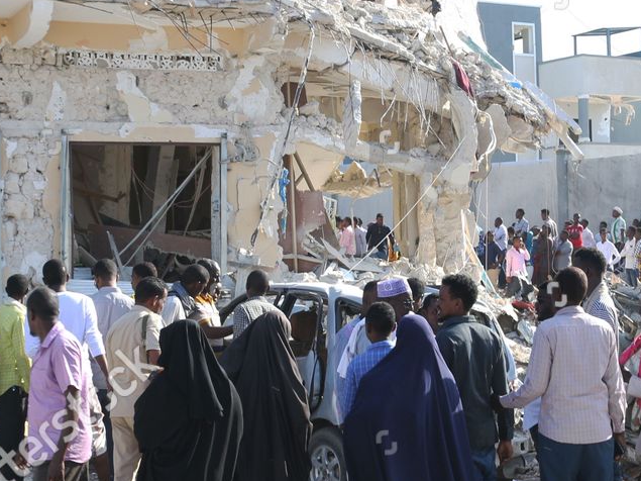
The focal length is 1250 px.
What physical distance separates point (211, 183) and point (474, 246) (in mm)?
4039

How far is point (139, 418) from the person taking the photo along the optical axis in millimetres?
6016

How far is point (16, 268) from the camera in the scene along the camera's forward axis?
13.0 meters

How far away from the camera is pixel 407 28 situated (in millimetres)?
14705

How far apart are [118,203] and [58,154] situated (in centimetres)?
296

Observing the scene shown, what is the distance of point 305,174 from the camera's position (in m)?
16.1

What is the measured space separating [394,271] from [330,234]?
8097 millimetres

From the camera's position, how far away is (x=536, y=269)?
67.5 feet

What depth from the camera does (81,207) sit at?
51.3 ft

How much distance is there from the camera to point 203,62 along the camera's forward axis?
1359 cm

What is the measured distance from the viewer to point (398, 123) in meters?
15.9

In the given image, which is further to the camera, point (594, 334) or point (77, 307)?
point (77, 307)

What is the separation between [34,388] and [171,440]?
2.98 ft

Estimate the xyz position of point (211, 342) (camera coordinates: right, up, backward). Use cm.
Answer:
(-58, -54, -685)

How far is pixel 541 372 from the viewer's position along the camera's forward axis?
6.38 m

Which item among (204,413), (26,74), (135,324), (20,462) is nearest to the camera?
(204,413)

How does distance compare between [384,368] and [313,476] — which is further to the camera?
[313,476]

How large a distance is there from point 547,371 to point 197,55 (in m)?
8.05

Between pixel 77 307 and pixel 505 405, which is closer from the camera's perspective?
pixel 505 405

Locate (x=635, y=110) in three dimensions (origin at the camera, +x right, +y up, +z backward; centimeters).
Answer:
(1131, 464, -4430)

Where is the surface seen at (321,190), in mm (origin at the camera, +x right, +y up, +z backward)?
(19, 790, -19729)

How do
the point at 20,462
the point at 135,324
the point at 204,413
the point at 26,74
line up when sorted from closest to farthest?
the point at 204,413
the point at 135,324
the point at 20,462
the point at 26,74

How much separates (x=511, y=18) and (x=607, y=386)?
36122 mm
